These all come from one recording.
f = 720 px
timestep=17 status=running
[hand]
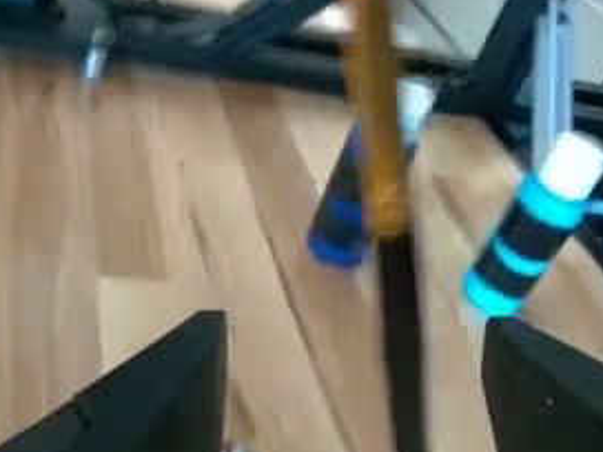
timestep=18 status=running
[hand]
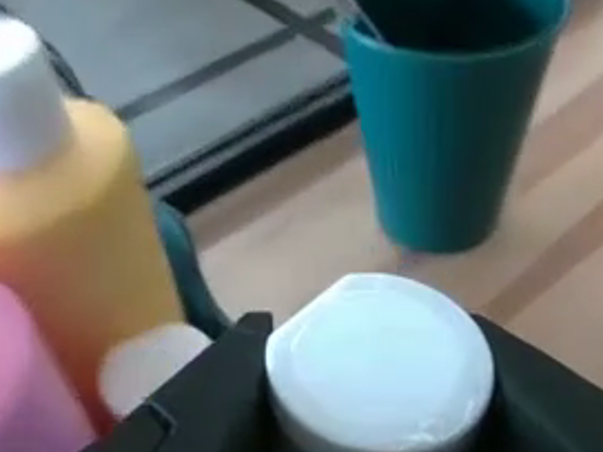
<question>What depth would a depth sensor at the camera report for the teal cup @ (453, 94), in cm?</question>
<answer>24.0 cm</answer>
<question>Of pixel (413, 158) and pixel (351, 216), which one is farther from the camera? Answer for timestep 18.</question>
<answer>pixel (351, 216)</answer>
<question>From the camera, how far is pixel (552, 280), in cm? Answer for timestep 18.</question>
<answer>29.8 cm</answer>
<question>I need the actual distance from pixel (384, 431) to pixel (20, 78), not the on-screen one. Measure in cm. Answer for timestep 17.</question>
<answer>29.3 cm</answer>
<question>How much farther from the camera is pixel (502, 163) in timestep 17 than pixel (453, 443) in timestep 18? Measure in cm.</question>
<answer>46.1 cm</answer>
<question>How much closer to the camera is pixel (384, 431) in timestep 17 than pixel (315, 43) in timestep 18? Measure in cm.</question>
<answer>178.2 cm</answer>
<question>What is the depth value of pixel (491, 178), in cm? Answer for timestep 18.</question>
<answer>28.0 cm</answer>
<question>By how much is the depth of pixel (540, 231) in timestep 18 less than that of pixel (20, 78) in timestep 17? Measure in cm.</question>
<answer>10.6 cm</answer>
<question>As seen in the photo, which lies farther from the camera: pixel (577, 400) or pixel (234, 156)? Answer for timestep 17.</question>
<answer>pixel (234, 156)</answer>
